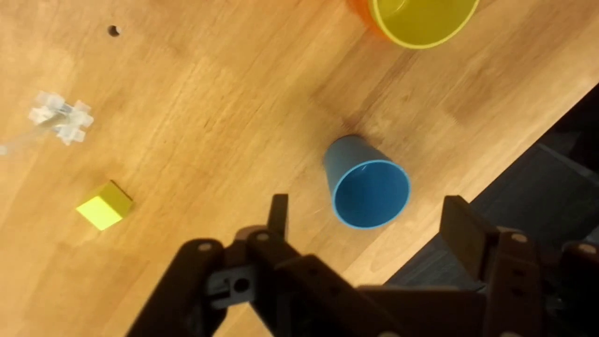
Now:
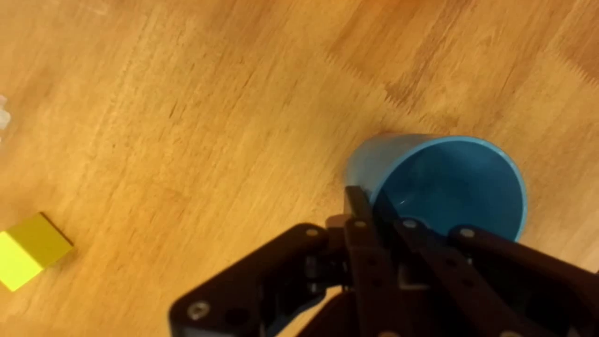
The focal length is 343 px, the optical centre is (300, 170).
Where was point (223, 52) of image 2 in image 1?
[243, 91]
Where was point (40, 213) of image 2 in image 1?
[110, 180]
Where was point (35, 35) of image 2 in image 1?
[115, 69]
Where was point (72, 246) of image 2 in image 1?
[131, 201]
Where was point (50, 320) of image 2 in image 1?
[112, 244]
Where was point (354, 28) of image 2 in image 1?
[328, 84]
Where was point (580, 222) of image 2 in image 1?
[441, 199]
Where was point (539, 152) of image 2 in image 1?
[425, 161]
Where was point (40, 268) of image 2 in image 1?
[120, 217]
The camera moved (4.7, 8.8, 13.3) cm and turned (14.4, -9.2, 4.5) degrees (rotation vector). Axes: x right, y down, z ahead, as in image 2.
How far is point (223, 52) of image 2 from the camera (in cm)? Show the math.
In image 1: (243, 91)
Lens distortion: small
Corrected for the turn = (243, 91) rotated by (-14.4, 9.2, -4.5) degrees = (297, 182)
Shift in y = 182 - 52 = 130 px
Pixels from centre = 182 - 170 = 12 px
Depth = (focal length * move down - pixels from centre * move ahead) / shift = (343 * 8.8 - 12 * 13.3) / 130 = (3018.4 - 159.6) / 130 = 2858.8 / 130 = 22.0 cm
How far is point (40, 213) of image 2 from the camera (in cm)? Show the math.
In image 1: (110, 180)
Lens distortion: small
Corrected for the turn = (110, 180) rotated by (-14.4, 9.2, -4.5) degrees = (175, 278)
Shift in x = 175 - 40 = 135 px
Pixels from centre = 175 - 300 = -125 px
Depth = (focal length * move right - pixels from centre * move ahead) / shift = (343 * 4.7 - (-125) * 13.3) / 135 = (1612.1 - (-1662.5)) / 135 = 3274.6 / 135 = 24.3 cm
